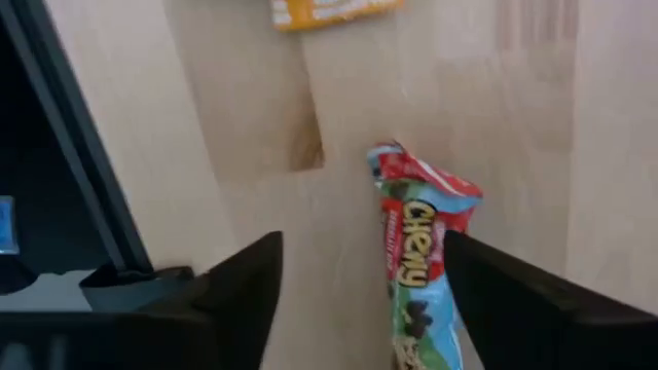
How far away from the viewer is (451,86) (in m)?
0.12

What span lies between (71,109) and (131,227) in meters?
0.06

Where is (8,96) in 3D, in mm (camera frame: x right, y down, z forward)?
(-133, -37, 136)

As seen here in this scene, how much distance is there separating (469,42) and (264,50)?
0.239 feet

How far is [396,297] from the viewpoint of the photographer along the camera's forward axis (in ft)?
0.41

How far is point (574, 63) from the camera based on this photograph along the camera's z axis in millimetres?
115

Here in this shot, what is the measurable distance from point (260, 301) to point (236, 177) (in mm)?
71

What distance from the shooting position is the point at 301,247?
5.86 inches

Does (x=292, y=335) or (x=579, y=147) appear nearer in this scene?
(x=579, y=147)

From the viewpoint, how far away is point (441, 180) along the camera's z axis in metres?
0.11

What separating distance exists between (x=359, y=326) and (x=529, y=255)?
0.08m

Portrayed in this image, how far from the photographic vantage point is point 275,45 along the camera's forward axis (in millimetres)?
121

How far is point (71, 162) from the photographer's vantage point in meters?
0.14

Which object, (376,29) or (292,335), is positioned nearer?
(376,29)

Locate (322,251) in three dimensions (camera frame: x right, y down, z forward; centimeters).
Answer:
(-0.4, 2.9, 14.9)

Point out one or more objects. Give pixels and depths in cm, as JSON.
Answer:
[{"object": "wooden tabletop", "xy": [205, 113], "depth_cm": 13.2}, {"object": "red-and-light-blue wrapped granola bar", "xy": [419, 248], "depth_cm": 11.7}]

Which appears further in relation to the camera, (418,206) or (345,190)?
(345,190)

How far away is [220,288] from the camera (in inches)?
2.67
